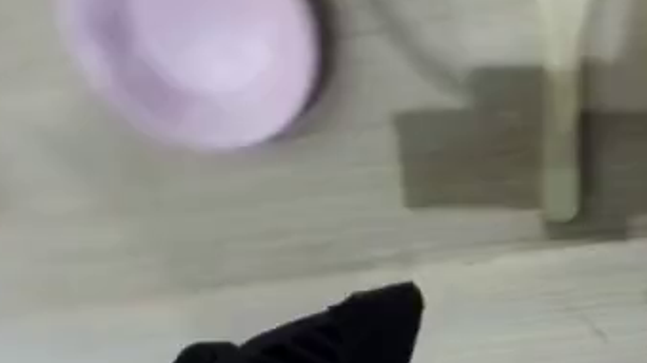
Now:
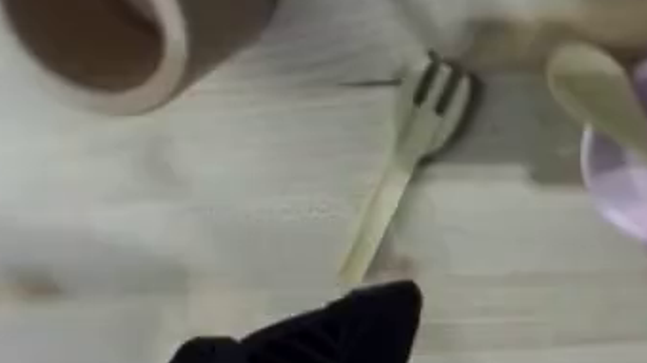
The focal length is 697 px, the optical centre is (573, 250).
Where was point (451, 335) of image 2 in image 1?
[63, 288]
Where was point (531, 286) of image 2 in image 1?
[120, 222]
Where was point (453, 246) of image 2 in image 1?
[15, 180]
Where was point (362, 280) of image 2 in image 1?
out of view
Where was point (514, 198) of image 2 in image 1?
[53, 116]
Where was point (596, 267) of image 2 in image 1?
[177, 194]
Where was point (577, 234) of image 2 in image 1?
[139, 156]
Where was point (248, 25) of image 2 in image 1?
out of view
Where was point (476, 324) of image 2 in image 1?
[83, 272]
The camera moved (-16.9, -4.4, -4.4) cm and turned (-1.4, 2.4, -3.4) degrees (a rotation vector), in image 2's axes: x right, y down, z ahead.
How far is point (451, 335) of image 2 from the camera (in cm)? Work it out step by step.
Match in image 1: (63, 288)
Lens distortion: small
With the camera's turn undone = (63, 288) rotated by (1.4, -2.4, 3.4) degrees = (16, 240)
Parallax in x = 16 - 451 = -435 px
Pixels from centre = 16 - 573 = -557 px
Depth = (focal length · move right - pixels from centre · move ahead) / parallax = (697 · (-16.9) - (-557) · (-4.4)) / (-435) = (-11779.3 - 2450.8) / (-435) = -14230.1 / (-435) = 32.7 cm
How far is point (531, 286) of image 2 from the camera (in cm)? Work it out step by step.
Match in image 1: (120, 222)
Lens distortion: small
With the camera's turn undone = (120, 222) rotated by (1.4, -2.4, 3.4) degrees = (80, 175)
Parallax in x = 80 - 531 = -451 px
Pixels from centre = 80 - 573 = -493 px
Depth = (focal length · move right - pixels from centre · move ahead) / parallax = (697 · (-16.9) - (-493) · (-4.4)) / (-451) = (-11779.3 - 2169.2) / (-451) = -13948.5 / (-451) = 30.9 cm
